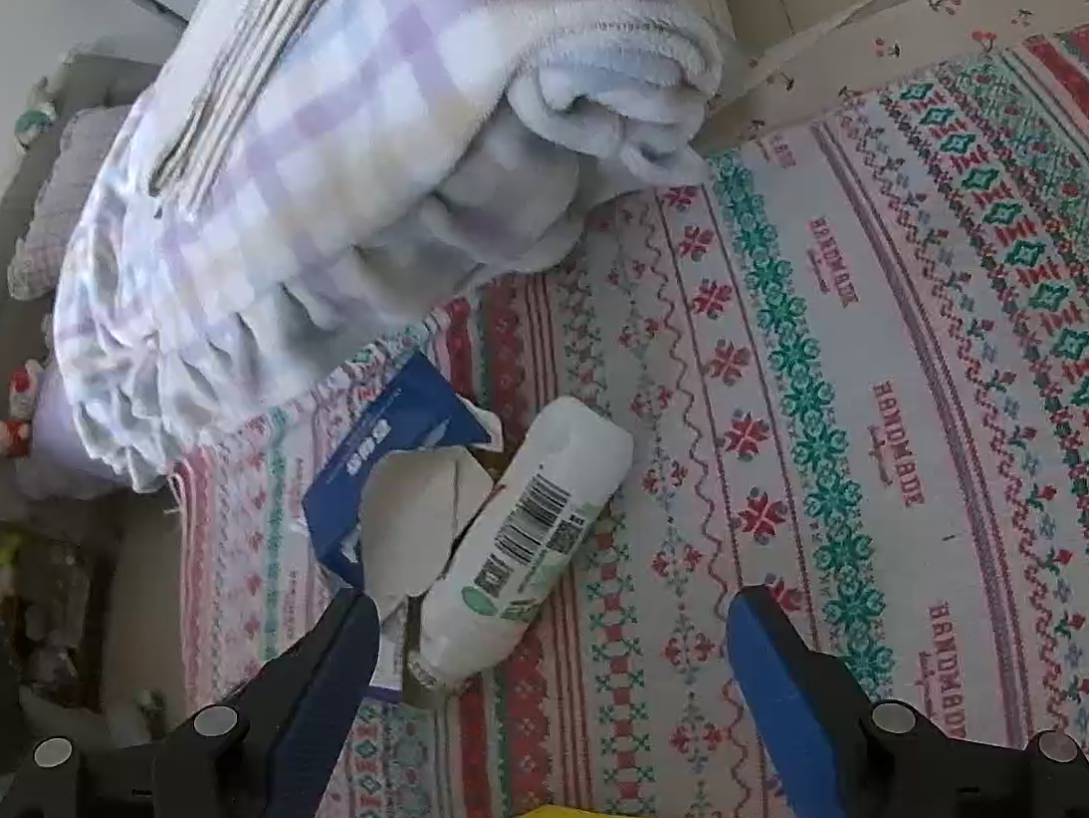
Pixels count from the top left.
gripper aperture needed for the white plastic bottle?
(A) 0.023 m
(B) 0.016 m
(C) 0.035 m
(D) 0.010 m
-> C
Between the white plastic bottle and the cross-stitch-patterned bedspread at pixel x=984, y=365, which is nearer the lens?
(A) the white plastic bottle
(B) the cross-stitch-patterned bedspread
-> B
